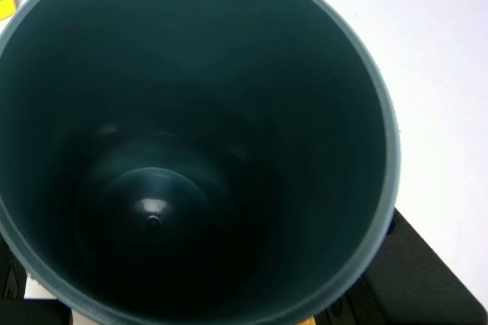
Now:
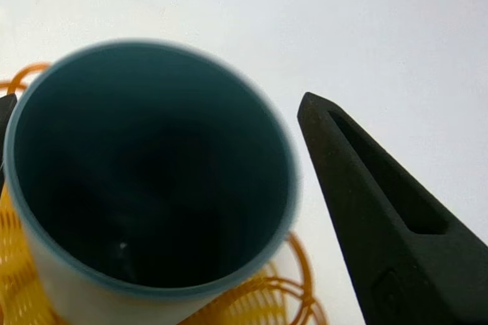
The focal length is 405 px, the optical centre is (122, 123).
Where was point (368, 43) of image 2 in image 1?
[392, 46]
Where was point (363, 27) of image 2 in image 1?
[387, 30]
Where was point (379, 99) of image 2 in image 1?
[403, 99]
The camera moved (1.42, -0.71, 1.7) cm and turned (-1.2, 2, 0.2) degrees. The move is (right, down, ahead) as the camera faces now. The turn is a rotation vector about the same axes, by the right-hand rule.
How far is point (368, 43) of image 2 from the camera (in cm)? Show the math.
In image 1: (392, 46)
Lens distortion: small
Without the rotation = (392, 46) rotated by (1.2, -2, -0.2) degrees = (373, 38)
Disparity in x = 373 - 368 = 5 px, too small to triangulate
Depth ≈ 30.5 cm
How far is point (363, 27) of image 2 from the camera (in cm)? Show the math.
In image 1: (387, 30)
Lens distortion: small
Without the rotation = (387, 30) rotated by (1.2, -2, -0.2) degrees = (368, 22)
Disparity in x = 368 - 363 = 5 px, too small to triangulate
Depth ≈ 31.4 cm
